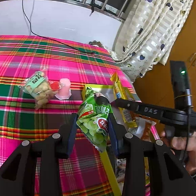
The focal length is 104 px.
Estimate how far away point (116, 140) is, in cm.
7.4
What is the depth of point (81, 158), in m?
0.168
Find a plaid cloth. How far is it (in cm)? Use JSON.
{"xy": [7, 77], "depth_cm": 21.7}
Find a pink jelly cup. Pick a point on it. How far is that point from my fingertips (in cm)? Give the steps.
Where the fingertips would meet: pixel (90, 116), depth ~ 13.1 cm
Pink jelly cup: pixel (64, 88), depth ~ 23.4 cm
Ahead = object depth - fingertip depth = 23.4 - 13.1 = 10.3 cm
Right of the fingertips ~ -6.2 cm
Down from the fingertips ~ -3.7 cm
Total distance = sqrt(ahead**2 + right**2 + down**2) = sqrt(10.3**2 + (-6.2)**2 + (-3.7)**2) = 12.6 cm
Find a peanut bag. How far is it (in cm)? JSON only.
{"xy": [39, 87], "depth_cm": 19.4}
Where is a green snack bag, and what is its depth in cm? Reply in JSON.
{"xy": [95, 119], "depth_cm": 11.1}
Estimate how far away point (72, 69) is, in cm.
34.3
